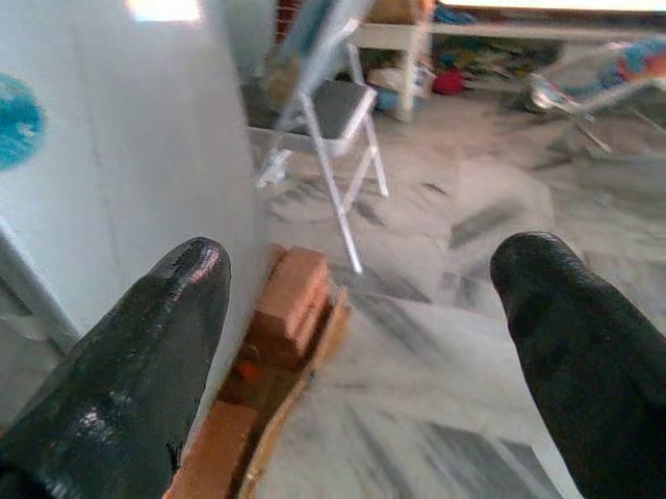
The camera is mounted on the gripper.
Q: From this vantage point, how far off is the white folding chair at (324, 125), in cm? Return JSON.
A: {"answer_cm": 98.8}
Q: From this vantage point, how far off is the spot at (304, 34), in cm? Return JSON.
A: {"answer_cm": 83.8}
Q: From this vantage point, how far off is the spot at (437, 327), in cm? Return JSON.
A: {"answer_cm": 100.5}
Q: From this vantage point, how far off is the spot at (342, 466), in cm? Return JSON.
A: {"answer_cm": 79.4}
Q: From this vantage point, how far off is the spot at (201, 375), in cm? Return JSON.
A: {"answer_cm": 8.3}
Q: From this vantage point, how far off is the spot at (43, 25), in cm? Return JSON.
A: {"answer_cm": 33.4}
